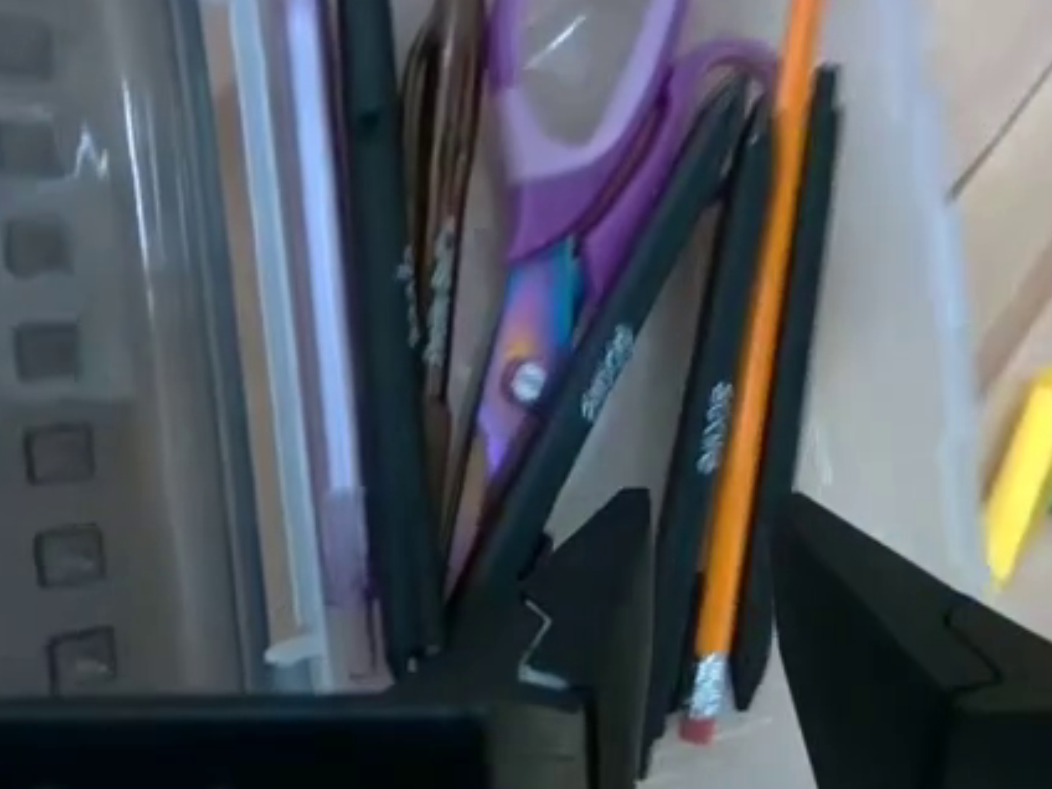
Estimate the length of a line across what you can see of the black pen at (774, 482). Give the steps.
Physical size ≈ 14.6 cm
Opposite edges: (742, 708), (835, 70)
Size in the image = √((835 - 742)² + (708 - 70)²) = 645 px
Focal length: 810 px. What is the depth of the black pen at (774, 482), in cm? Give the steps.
Distance = focal length × physical size / size in the image = 810 × 14.6 / 645 = 18.3 cm
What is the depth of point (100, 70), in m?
0.136
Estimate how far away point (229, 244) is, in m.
0.143
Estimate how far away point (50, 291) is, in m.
0.131
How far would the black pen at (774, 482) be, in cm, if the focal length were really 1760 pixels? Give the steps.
Distance = focal length × physical size / size in the image = 1760 × 14.6 / 645 = 39.8 cm
